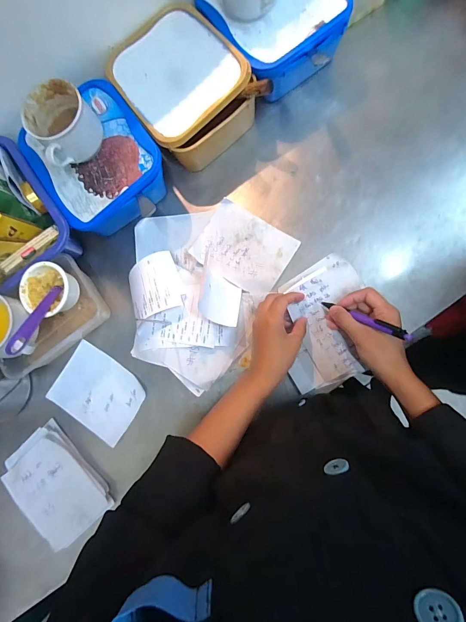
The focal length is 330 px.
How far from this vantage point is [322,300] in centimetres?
47.3

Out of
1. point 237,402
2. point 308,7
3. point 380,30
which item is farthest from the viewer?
point 380,30

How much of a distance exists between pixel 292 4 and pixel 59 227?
45.0 cm

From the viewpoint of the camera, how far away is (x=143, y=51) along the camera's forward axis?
1.594ft

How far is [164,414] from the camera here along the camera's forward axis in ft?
1.612

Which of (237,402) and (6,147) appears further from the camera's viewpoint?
(6,147)

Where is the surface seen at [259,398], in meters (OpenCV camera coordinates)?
(0.031, 0.102, 0.384)

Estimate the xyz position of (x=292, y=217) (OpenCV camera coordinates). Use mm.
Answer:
(91, -145, 506)

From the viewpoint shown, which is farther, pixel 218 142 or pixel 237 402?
pixel 218 142

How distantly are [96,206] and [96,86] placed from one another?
0.619ft

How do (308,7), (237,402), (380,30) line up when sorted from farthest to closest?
1. (380,30)
2. (308,7)
3. (237,402)

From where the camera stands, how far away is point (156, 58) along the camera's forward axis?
484 mm

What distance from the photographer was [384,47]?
520 millimetres

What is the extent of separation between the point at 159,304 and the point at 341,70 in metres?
0.465

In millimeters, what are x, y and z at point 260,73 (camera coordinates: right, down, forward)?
(38, -329, 454)

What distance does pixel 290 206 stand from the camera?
50.7cm

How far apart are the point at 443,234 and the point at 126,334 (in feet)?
1.623

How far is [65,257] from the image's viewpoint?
0.467 metres

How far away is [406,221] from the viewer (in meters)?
0.480

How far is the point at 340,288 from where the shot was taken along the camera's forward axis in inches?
18.59

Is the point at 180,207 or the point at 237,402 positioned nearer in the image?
the point at 237,402

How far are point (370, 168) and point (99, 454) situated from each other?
1.943ft

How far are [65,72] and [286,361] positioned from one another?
0.524 m
